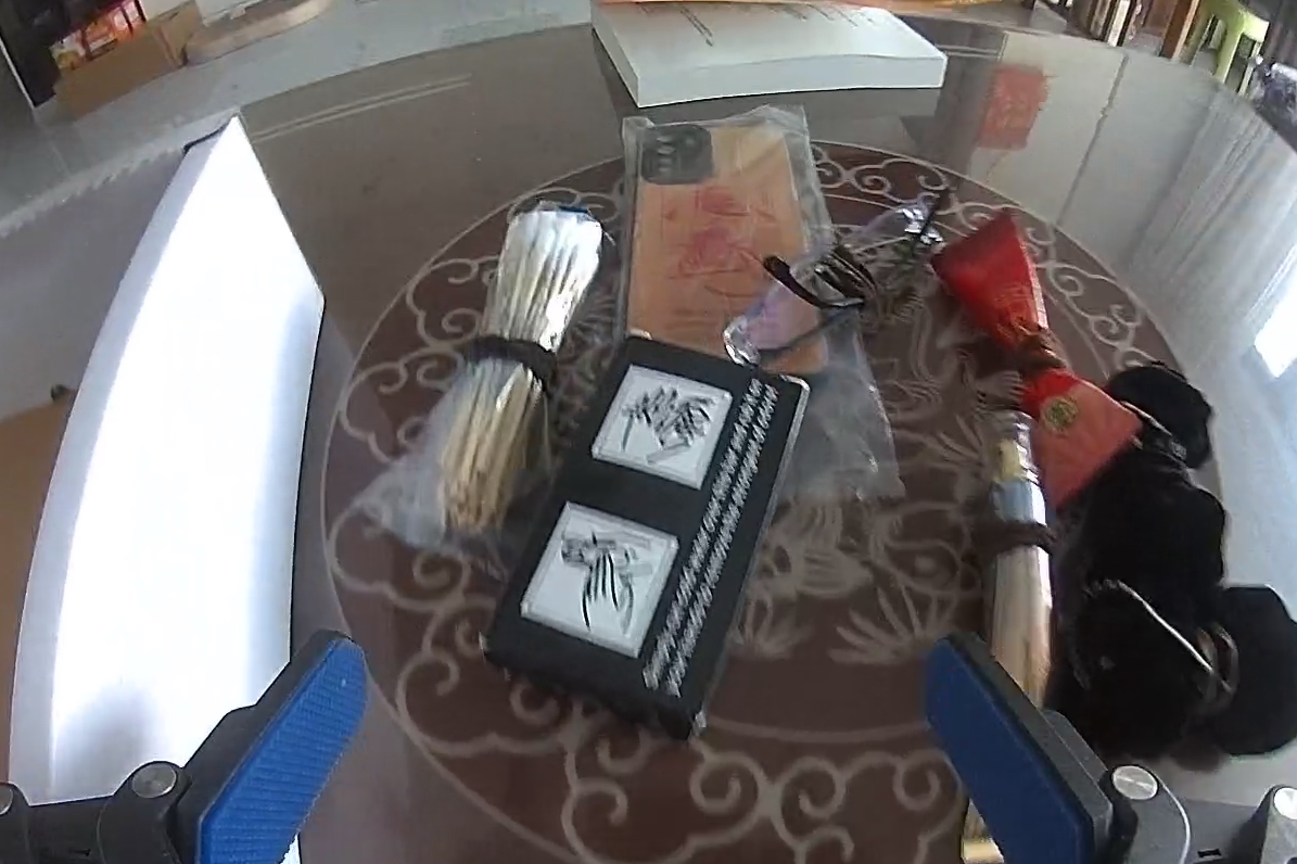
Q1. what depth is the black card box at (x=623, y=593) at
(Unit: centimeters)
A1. 16.3 cm

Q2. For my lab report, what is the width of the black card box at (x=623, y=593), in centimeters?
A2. 5.6 cm

